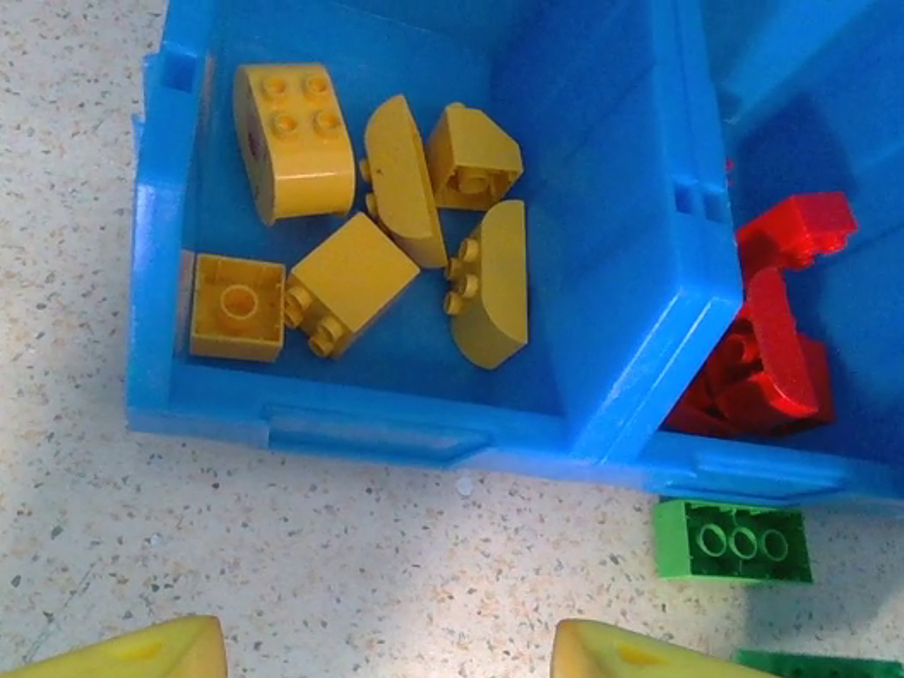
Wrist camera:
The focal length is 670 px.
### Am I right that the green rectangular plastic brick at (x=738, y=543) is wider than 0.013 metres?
yes

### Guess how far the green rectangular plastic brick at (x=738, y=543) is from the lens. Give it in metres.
Estimated at 0.281 metres.

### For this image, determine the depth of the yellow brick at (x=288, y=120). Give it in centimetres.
Roughly 24.3 centimetres.

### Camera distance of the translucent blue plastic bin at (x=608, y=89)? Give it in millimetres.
I'd say 228 millimetres.

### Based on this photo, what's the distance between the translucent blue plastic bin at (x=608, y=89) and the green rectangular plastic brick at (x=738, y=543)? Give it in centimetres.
Somewhere around 19.0 centimetres.

